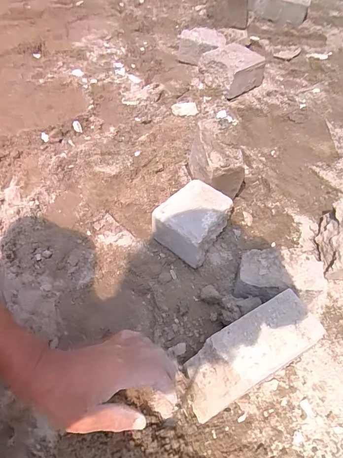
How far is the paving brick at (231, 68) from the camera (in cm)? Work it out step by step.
Endpoints: (198, 71), (264, 71)
Physical size ≈ 14.9 cm
Apparent size = 264 - 198 = 66 px
Focal length ≈ 320 px
Distance from the camera = focal length × physical size / apparent size = 320 × 14.9 / 66 = 72.2 cm
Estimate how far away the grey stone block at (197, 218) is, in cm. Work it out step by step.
Endpoints: (209, 185), (169, 250)
Physical size ≈ 11.9 cm
Apparent size = √((209 - 169)² + (250 - 185)²) = 76 px
Distance from the camera = focal length × physical size / apparent size = 320 × 11.9 / 76 = 50.1 cm
